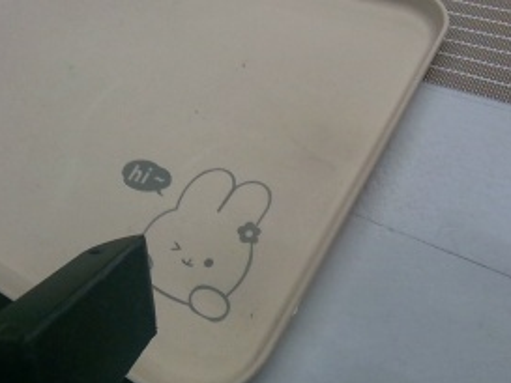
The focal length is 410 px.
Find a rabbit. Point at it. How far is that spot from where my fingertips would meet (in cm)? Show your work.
Where the fingertips would meet: pixel (347, 247), depth ~ 11.2 cm
Rabbit: pixel (201, 234), depth ~ 20.3 cm
Ahead = object depth - fingertip depth = 20.3 - 11.2 = 9.1 cm
Right of the fingertips ~ -6.6 cm
Down from the fingertips ~ -0.1 cm
Total distance = sqrt(ahead**2 + right**2 + down**2) = sqrt(9.1**2 + (-6.6)**2 + (-0.1)**2) = 11.2 cm
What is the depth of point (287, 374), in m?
0.169
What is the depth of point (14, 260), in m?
0.209
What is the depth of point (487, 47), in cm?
24.3
